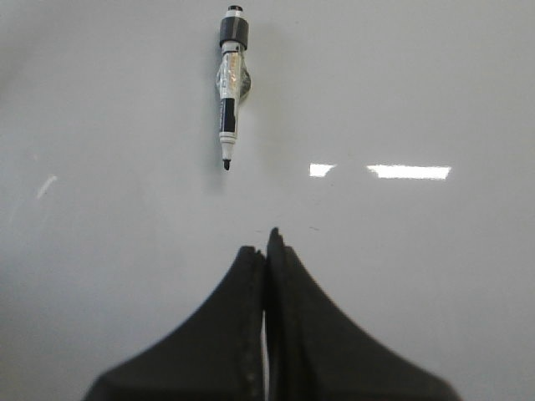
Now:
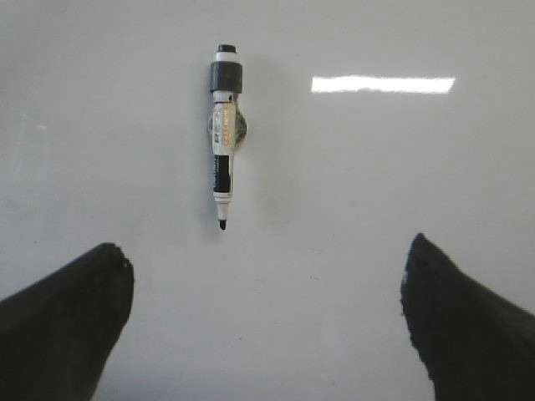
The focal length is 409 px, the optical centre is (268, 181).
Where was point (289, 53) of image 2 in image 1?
[290, 19]
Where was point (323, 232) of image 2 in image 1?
[323, 181]
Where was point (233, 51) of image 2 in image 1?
[241, 10]
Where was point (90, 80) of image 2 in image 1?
[113, 44]
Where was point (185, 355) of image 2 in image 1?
[183, 315]
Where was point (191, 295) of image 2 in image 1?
[193, 247]
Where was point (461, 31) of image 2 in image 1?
[438, 0]
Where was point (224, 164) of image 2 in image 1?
[230, 106]
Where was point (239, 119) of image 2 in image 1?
[244, 70]
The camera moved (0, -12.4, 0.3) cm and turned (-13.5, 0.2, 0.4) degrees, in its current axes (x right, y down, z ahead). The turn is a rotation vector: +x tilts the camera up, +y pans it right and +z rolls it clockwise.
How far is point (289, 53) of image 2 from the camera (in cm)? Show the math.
In image 1: (290, 19)
Lens distortion: small
Without the rotation = (290, 19) rotated by (13.5, -0.2, -0.4) degrees = (290, -107)
Disparity in y = -107 - 53 = -160 px
Pixels from centre = -107 - 181 = -288 px
Depth = (focal length × move down - pixels from centre × move ahead) / disparity = (409 × (-12.4) - (-288) × 0.3) / (-160) = (-5071.6 - (-86.4)) / (-160) = -4985.2 / (-160) = 31.2 cm
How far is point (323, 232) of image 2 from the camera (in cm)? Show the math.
In image 1: (323, 181)
Lens distortion: small
Without the rotation = (323, 181) rotated by (13.5, -0.2, -0.4) degrees = (323, 82)
Disparity in y = 82 - 232 = -150 px
Pixels from centre = 82 - 181 = -99 px
Depth = (focal length × move down - pixels from centre × move ahead) / disparity = (409 × (-12.4) - (-99) × 0.3) / (-150) = (-5071.6 - (-29.7)) / (-150) = -5041.9 / (-150) = 33.6 cm
